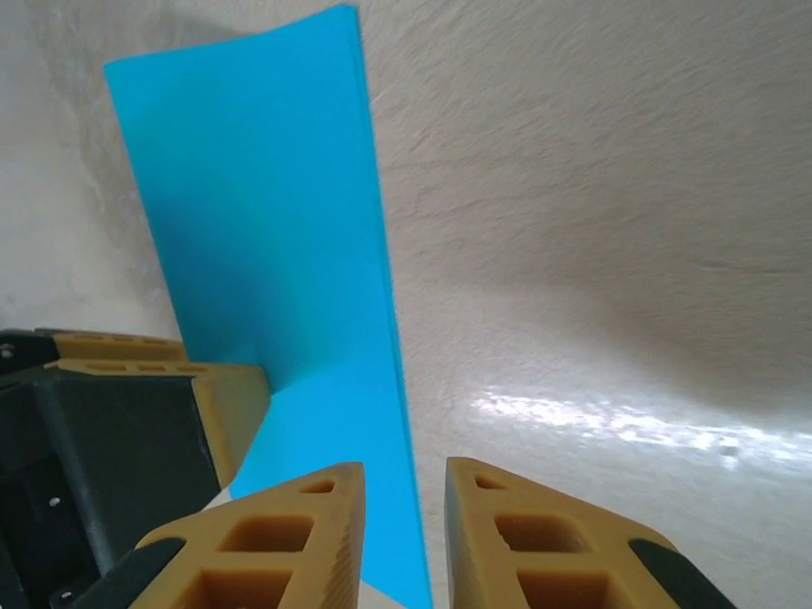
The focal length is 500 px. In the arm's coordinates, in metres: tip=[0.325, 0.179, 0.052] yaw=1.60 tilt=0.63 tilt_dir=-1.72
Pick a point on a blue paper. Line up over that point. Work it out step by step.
Blue paper: at (246, 130)
Going straight down, the gripper lands at: (504, 389)
Offset right in the image ≈ -0.086 m
Offset up in the image ≈ 0.061 m
Image right, in the arm's axes = (cos(yaw), sin(yaw)) = (cos(1.60), sin(1.60)) = (-0.029, 1.000)
Image up, in the arm's axes = (-sin(yaw), cos(yaw)) = (-1.000, -0.029)
Move = offset right * image right + offset up * image up = -0.086 * (-0.029, 1.000) + 0.061 * (-1.000, -0.029) = (-0.059, -0.088) m
New position = tip + move = (0.325, 0.179) + (-0.059, -0.088) = (0.266, 0.091) m
Length of the move = sqrt((-0.059)^2 + (-0.088)^2) = 0.106 m
Lined up before the move (within 0.02 m)? 0.106 >= 0.02, so no
